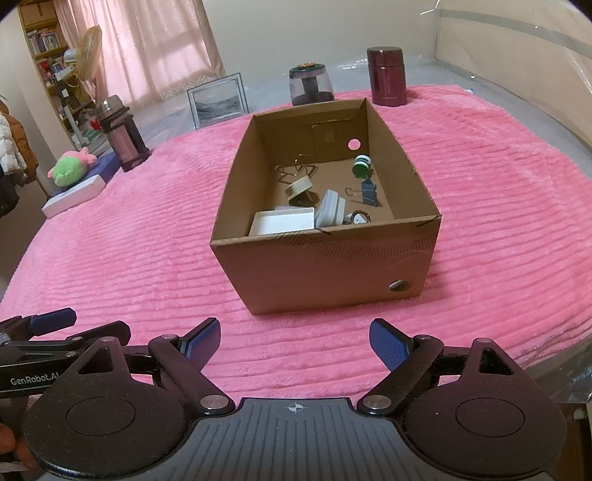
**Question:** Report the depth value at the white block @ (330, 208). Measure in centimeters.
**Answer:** Depth: 36.0 centimeters.

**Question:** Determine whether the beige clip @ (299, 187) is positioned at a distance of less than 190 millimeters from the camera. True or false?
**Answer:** False.

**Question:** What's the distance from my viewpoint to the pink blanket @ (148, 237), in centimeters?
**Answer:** About 52.7 centimeters from the camera.

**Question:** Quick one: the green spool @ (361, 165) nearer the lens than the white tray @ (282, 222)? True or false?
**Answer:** False.

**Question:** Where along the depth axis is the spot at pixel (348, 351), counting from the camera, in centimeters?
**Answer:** Depth: 29.0 centimeters.

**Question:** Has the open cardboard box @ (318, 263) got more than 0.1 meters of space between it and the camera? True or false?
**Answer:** True.

